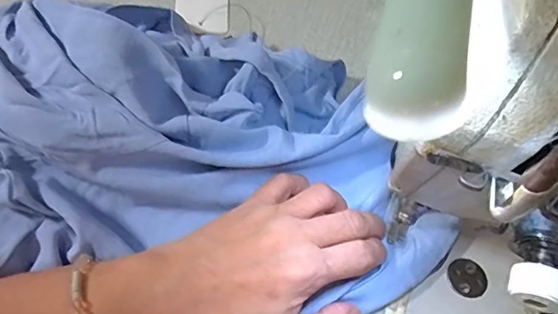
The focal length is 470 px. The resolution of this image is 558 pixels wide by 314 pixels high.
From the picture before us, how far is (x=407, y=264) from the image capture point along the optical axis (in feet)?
0.956

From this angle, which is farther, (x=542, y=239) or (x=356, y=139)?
(x=356, y=139)

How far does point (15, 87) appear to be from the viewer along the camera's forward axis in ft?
0.880

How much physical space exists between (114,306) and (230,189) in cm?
10.1

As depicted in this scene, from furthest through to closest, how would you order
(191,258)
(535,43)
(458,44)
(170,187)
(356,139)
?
(356,139)
(170,187)
(191,258)
(535,43)
(458,44)

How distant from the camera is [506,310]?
0.298 meters

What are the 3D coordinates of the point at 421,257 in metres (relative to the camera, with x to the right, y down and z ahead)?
(0.087, 0.062, 0.294)

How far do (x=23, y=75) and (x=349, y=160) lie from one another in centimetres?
22.2

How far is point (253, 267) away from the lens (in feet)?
0.841

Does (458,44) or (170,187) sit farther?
(170,187)

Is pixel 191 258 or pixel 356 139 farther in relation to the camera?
pixel 356 139

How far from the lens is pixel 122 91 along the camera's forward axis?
0.916 feet

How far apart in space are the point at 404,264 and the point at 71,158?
0.700ft

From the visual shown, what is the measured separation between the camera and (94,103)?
10.92 inches

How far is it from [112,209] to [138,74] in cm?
9.3

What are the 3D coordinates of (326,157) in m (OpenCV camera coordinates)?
(0.032, 0.001, 0.323)

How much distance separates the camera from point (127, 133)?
0.278m

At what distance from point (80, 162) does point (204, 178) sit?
0.252 feet

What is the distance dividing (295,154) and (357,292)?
91 mm

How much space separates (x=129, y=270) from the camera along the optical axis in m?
0.252

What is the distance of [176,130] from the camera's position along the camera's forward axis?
28.8 cm

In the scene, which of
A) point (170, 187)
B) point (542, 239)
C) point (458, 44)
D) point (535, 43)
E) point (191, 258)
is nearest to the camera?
point (458, 44)

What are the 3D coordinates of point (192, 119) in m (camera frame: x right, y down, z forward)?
(-0.055, -0.024, 0.293)
